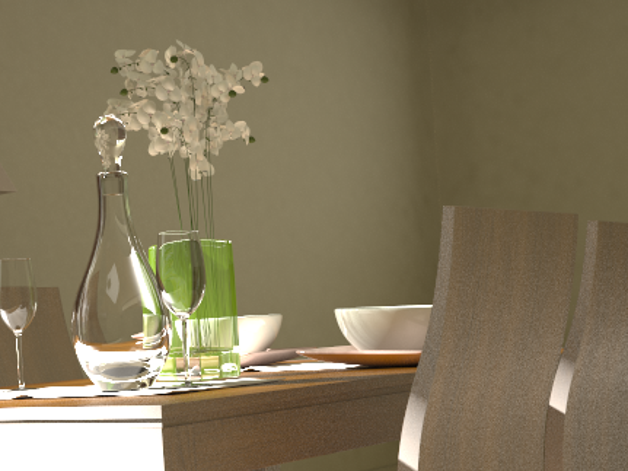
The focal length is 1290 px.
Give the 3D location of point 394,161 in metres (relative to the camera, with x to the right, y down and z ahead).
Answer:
(0.49, -0.45, 7.98)

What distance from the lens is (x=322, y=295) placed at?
7.26 m

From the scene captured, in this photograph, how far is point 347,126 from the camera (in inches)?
300

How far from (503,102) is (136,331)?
643 cm

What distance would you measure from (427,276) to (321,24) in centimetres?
175

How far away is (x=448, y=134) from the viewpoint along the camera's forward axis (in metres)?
8.35

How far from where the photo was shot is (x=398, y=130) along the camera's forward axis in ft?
26.4

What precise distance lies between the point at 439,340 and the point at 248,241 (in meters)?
5.14

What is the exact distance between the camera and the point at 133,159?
20.2ft

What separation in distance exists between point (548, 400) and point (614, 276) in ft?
1.11

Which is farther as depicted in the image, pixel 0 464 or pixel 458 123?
pixel 458 123

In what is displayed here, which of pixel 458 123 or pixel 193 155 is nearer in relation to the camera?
pixel 193 155

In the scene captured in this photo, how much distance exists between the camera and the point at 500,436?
184 centimetres

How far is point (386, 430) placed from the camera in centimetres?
198

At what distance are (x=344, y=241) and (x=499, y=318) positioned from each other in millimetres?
5716

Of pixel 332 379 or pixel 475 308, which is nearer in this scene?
pixel 475 308

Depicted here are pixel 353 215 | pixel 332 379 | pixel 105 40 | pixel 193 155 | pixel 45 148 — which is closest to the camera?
pixel 332 379

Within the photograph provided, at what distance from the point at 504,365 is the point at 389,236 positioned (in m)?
6.07

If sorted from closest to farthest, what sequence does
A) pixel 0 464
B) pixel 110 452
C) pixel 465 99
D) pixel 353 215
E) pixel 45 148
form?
pixel 110 452
pixel 0 464
pixel 45 148
pixel 353 215
pixel 465 99

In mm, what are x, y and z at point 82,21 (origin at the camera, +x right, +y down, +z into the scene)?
(-1055, -970, 5963)

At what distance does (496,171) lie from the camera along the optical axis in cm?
813

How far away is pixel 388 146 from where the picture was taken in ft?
26.1

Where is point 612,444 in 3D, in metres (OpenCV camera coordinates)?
(0.54, 0.38, 2.32)
